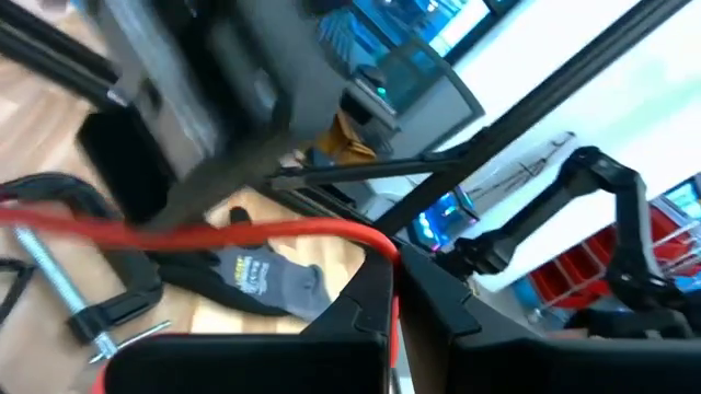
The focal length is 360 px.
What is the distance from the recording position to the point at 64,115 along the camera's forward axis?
1.210 ft

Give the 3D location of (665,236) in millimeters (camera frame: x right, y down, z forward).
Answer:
(2821, 330, 3174)

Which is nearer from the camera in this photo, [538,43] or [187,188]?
[187,188]

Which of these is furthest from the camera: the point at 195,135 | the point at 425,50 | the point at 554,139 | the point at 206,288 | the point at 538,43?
the point at 554,139

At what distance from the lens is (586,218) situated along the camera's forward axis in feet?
10.276

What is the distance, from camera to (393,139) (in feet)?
4.399

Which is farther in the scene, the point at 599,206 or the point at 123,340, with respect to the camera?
the point at 599,206

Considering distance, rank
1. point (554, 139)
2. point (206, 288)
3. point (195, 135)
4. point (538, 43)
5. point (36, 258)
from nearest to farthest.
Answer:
point (195, 135), point (36, 258), point (206, 288), point (538, 43), point (554, 139)

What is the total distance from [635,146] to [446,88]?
272.5 centimetres

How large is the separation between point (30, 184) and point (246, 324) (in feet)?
0.742

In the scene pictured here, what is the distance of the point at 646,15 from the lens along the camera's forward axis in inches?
17.45

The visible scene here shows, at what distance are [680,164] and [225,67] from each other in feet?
13.031

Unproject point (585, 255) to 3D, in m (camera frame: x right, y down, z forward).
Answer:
(2.282, 0.543, 3.463)

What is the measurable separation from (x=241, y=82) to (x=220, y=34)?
0.48 inches

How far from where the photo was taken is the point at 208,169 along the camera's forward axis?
6.0 centimetres

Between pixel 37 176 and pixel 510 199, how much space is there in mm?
3766

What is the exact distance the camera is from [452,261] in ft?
2.546

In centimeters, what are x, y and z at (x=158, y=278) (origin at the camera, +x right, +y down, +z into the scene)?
(-17.8, 7.1, 32.0)

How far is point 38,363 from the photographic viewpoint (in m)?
0.236

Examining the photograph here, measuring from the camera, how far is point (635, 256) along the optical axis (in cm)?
58.3

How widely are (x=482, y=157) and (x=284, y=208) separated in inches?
12.40

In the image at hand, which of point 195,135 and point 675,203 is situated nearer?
point 195,135

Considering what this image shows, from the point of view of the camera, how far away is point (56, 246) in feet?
0.943
